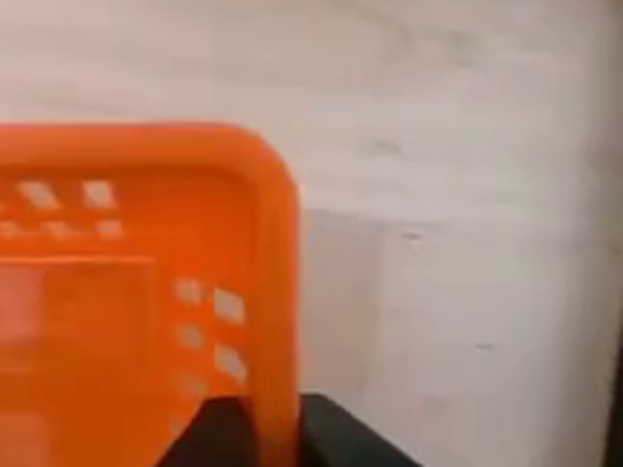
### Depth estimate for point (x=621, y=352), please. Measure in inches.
6.9 inches

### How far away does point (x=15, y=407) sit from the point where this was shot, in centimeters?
14.2 centimeters

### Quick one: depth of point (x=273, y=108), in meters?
0.158 meters

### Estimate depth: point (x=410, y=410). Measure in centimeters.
16.6 centimeters

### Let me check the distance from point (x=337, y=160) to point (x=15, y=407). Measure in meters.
0.067 meters

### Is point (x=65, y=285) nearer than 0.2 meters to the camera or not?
Yes

